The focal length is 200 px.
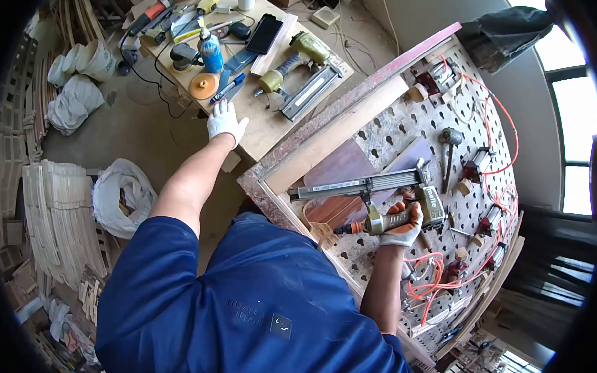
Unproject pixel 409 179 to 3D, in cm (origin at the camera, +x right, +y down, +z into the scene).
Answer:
(28.1, -1.5, 46.1)

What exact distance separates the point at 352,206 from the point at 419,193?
330 millimetres

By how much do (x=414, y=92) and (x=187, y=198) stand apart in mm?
894

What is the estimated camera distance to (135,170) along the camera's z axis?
1.06 metres

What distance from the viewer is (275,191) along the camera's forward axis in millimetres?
669

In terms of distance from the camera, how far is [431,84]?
655 millimetres

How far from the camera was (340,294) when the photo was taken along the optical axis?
31.3 centimetres

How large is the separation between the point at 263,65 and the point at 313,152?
331 millimetres

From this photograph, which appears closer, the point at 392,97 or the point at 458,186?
the point at 392,97

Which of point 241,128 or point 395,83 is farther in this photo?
point 395,83

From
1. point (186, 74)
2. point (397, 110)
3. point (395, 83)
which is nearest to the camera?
point (186, 74)

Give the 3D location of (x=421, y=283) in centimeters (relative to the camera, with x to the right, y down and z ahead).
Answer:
(68.1, 54.4, 88.1)

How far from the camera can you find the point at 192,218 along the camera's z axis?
288mm

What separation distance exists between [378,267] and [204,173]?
413mm

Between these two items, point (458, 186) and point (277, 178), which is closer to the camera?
point (277, 178)

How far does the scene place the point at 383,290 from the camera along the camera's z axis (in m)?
0.38

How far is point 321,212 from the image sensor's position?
73.6 cm

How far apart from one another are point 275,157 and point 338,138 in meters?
0.22

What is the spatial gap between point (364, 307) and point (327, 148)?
495 mm

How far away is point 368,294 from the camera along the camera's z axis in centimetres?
40.2

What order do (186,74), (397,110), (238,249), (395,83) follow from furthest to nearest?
1. (397,110)
2. (395,83)
3. (186,74)
4. (238,249)

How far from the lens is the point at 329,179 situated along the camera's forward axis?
71.5 centimetres

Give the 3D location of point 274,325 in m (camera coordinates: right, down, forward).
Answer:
(-0.022, 0.132, 0.158)
